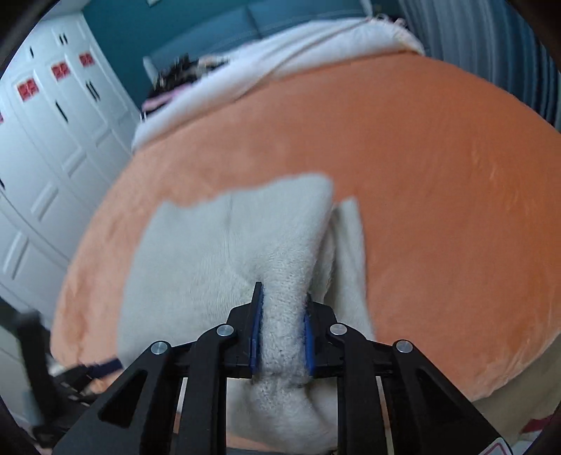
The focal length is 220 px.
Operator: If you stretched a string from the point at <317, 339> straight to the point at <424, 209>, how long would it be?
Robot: Straight line: 19.7 centimetres.
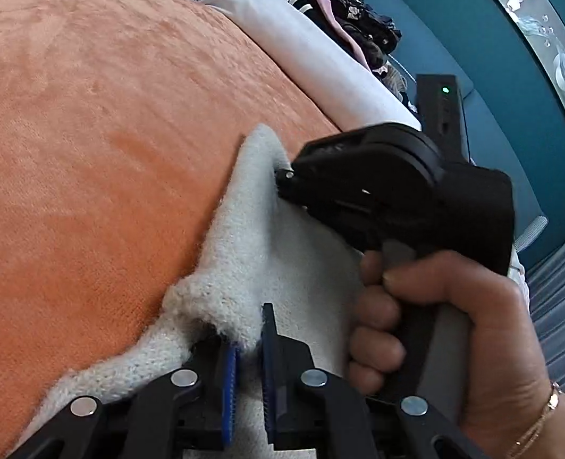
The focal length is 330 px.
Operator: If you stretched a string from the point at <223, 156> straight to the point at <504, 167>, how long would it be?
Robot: Straight line: 198.8 centimetres.
